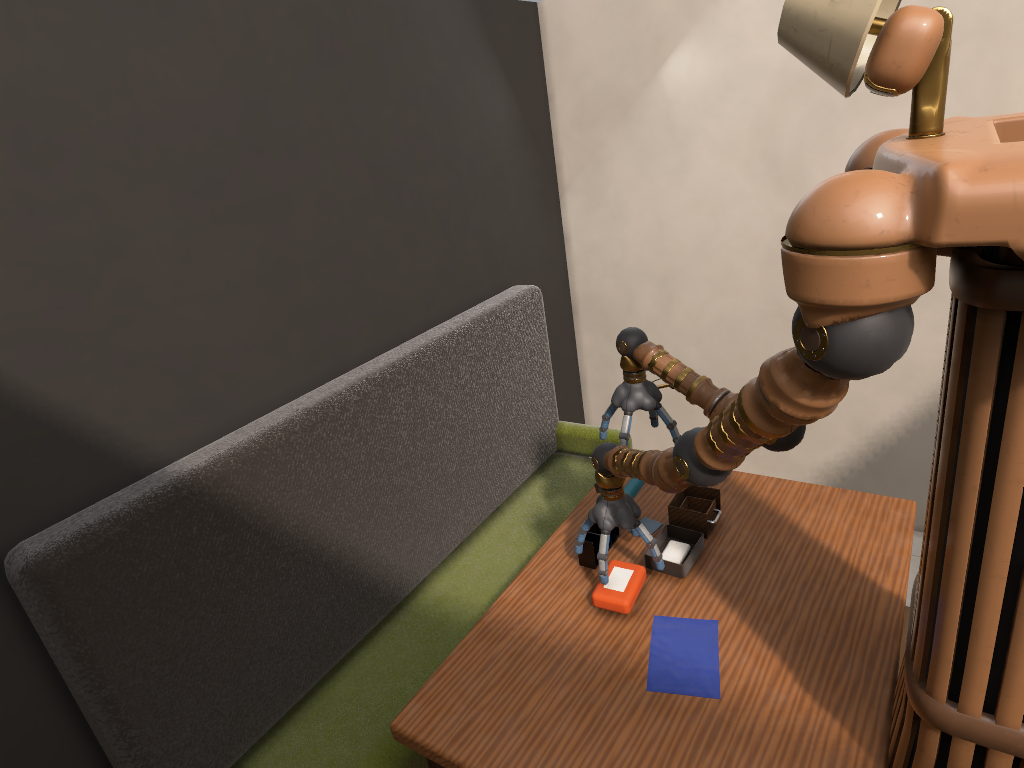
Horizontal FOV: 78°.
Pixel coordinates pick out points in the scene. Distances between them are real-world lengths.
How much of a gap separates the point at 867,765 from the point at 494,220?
7.038 feet

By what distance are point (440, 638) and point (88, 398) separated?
1190mm

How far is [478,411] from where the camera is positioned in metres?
2.37

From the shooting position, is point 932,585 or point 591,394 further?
point 591,394

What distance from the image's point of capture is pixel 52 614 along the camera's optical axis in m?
1.26

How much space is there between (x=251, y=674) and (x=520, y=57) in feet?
8.12

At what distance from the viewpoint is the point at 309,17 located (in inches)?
70.90

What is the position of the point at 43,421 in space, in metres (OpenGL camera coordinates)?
(-1.003, -0.080, -1.352)

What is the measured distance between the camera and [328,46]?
1.86 meters

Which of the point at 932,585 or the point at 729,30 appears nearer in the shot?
the point at 932,585

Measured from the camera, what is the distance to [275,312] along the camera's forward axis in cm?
180.0

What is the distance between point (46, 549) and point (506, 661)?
989 mm

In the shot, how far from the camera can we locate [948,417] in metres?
0.83

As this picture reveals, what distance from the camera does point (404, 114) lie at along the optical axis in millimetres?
2144

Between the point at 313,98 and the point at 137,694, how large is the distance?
160.2 cm

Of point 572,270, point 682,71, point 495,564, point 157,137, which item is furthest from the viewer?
point 572,270

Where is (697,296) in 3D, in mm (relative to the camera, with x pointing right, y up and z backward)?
(842, 397, -2868)

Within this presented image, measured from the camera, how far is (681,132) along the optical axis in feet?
8.61

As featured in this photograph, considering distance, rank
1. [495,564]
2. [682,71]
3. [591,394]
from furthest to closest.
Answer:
[591,394] > [682,71] > [495,564]

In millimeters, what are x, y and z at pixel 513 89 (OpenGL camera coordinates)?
(6, 1236, -2650)

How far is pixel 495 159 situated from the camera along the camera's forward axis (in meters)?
2.59

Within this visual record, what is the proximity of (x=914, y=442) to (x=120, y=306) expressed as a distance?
2847mm

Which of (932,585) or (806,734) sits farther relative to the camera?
(806,734)
